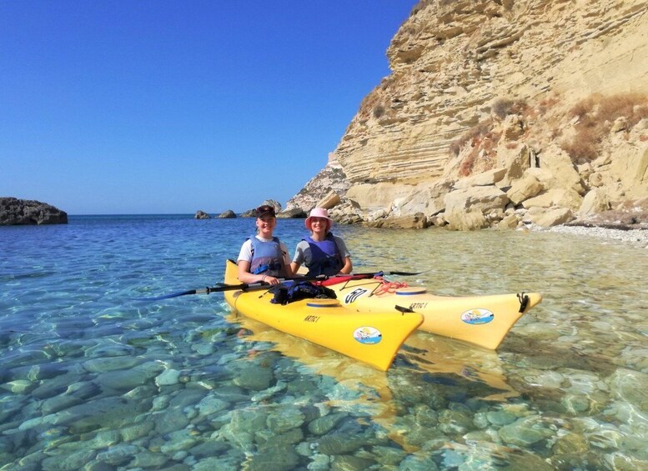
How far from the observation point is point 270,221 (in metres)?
5.28

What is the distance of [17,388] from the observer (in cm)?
339

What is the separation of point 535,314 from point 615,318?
0.81 m

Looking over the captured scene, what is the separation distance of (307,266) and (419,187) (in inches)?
931

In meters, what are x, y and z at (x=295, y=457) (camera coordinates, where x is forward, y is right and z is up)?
(2.44, -0.16, -1.24)

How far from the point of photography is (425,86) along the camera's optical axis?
3041 cm

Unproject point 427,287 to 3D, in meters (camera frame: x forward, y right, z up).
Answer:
(7.17, 1.69, -0.85)

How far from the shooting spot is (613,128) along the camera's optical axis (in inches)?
721

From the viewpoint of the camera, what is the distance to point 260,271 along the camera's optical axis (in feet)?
17.9

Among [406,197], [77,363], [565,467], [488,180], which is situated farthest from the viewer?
[406,197]

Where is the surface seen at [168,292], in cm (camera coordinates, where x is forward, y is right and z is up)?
(728, -258, -94)

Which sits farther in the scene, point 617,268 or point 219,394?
point 617,268

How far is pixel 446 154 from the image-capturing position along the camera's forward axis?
28.3 meters

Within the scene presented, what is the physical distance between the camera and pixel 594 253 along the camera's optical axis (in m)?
10.2

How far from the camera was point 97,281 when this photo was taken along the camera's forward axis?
27.2ft

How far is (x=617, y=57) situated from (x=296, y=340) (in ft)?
72.4

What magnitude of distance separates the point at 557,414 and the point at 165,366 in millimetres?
3078

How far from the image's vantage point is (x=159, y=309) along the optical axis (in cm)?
598

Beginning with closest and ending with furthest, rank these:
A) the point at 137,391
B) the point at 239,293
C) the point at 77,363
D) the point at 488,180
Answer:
the point at 137,391 < the point at 77,363 < the point at 239,293 < the point at 488,180

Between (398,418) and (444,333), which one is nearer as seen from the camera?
(398,418)

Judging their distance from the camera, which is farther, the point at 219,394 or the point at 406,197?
the point at 406,197

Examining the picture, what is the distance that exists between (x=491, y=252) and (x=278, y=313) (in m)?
8.40

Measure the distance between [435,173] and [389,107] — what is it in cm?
665
